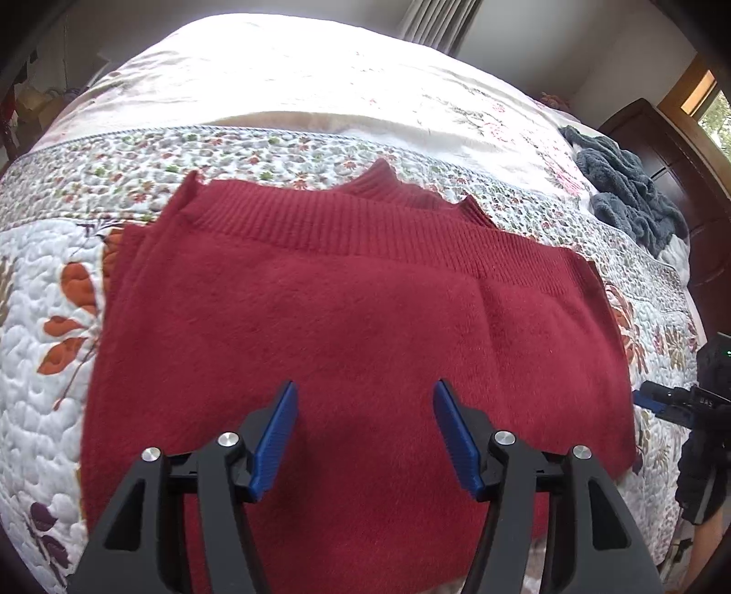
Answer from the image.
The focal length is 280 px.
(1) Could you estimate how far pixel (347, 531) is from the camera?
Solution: 11.6 centimeters
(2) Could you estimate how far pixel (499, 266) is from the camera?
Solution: 23.8 centimeters
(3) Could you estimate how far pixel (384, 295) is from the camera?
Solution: 18.1 centimeters
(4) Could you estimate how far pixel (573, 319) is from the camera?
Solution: 25.0 centimeters
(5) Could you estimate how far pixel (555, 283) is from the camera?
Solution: 26.0 centimeters
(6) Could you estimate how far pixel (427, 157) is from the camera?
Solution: 31.9 centimeters
